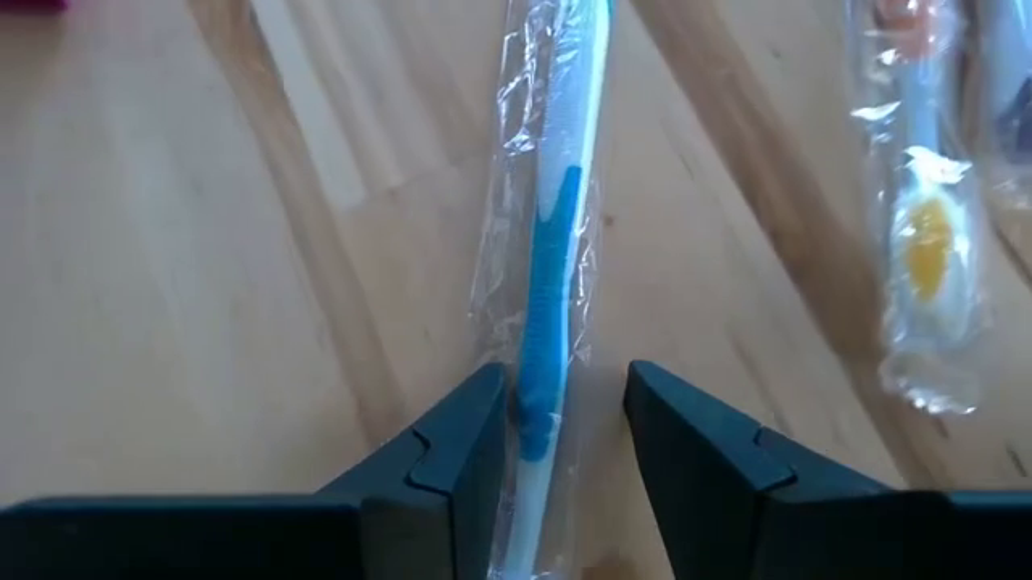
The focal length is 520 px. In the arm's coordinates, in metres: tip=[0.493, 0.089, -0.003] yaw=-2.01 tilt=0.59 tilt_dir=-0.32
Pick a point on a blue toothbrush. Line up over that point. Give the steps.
Blue toothbrush: at (549, 256)
Spot straight below the gripper: (577, 378)
Gap right in the picture ≈ -0.005 m
Gap up in the picture ≈ 0.024 m
Picture right, in the arm's axes = (cos(yaw), sin(yaw)) = (cos(-2.01), sin(-2.01)) = (-0.425, -0.905)
Picture up, in the arm's axes = (-sin(yaw), cos(yaw)) = (0.905, -0.425)
Move = gap right × picture right + gap up × picture up = -0.005 × (-0.425, -0.905) + 0.024 × (0.905, -0.425) = (0.024, -0.006) m
New position = tip + move = (0.493, 0.089) + (0.024, -0.006) = (0.517, 0.083) m
Distance to move = √(0.024² + (-0.006)²) = 0.025 m
Lined up already (within 0.02 m)? 0.025 ≥ 0.02, so no
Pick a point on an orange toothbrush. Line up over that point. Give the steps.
Orange toothbrush: at (926, 242)
Spot straight below the gripper: (577, 378)
Gap right in the picture ≈ 0.076 m
Gap up in the picture ≈ 0.028 m
Picture right, in the arm's axes = (cos(yaw), sin(yaw)) = (cos(-2.01), sin(-2.01)) = (-0.425, -0.905)
Picture up, in the arm's axes = (-sin(yaw), cos(yaw)) = (0.905, -0.425)
Move = gap right × picture right + gap up × picture up = 0.076 × (-0.425, -0.905) + 0.028 × (0.905, -0.425) = (-0.007, -0.081) m
New position = tip + move = (0.493, 0.089) + (-0.007, -0.081) = (0.486, 0.008) m
Distance to move = √((-0.007)² + (-0.081)²) = 0.081 m
Lined up already (within 0.02 m)? 0.081 ≥ 0.02, so no
